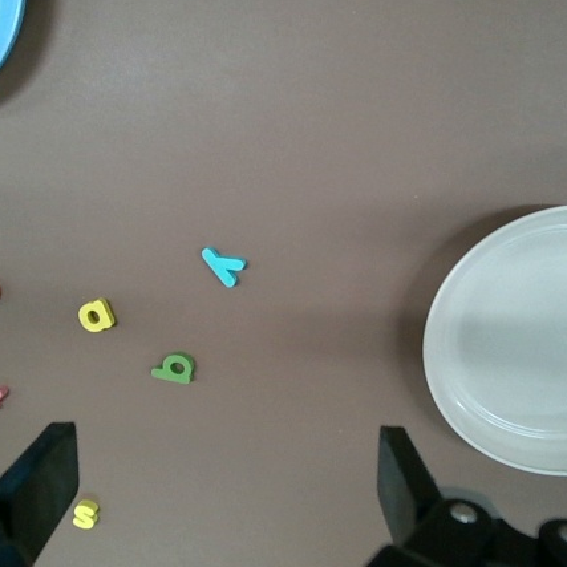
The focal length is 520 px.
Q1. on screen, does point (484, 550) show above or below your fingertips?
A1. below

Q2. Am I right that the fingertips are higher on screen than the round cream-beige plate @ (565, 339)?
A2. no

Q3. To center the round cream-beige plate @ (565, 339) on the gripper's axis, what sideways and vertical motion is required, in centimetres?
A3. right: 22.7 and down: 2.7

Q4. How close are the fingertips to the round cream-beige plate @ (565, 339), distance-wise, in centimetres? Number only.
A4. 30.2

